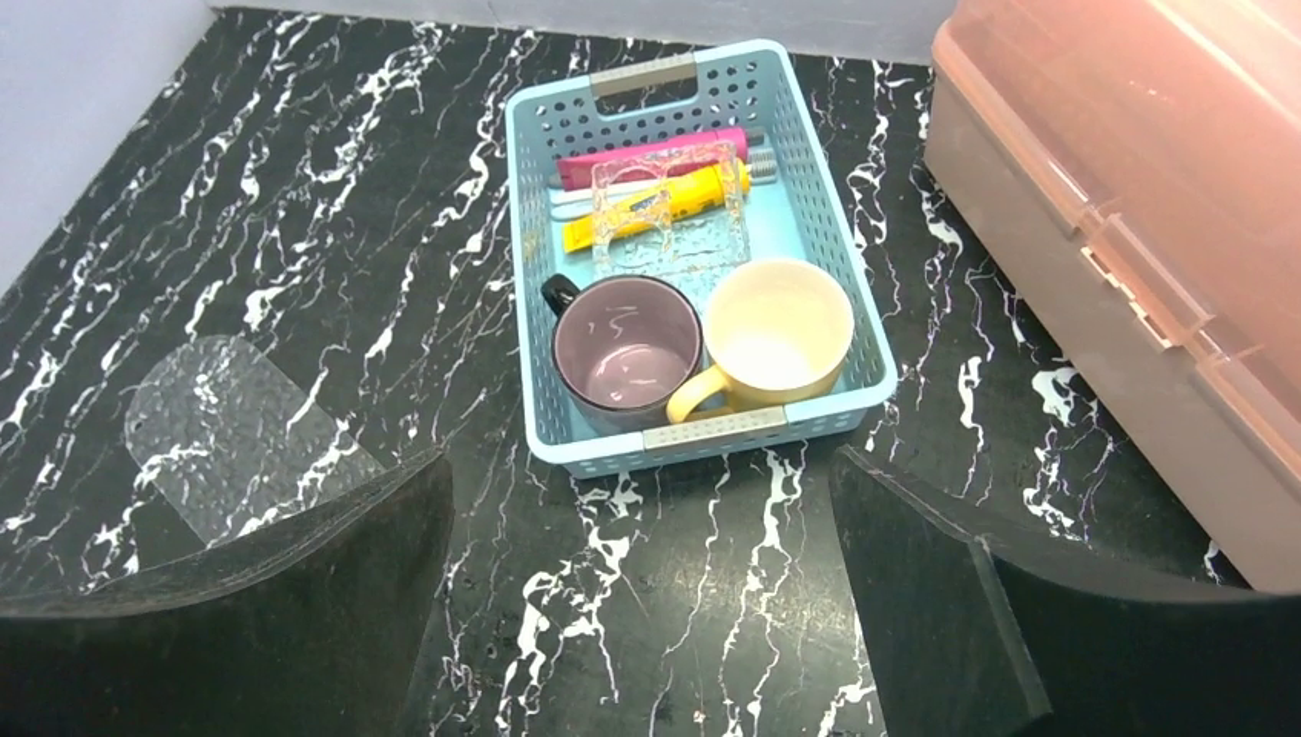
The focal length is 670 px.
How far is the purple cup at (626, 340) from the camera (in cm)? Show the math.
Real size ~ 9.5 cm
Opposite edges: (615, 277), (642, 428)
Apparent size = sqrt((642 - 615)**2 + (428 - 277)**2) = 153 px
Depth = focal length * real size / apparent size = 670 * 9.5 / 153 = 41.6 cm
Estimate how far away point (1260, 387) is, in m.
0.303
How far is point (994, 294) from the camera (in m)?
0.468
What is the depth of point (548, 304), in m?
0.443
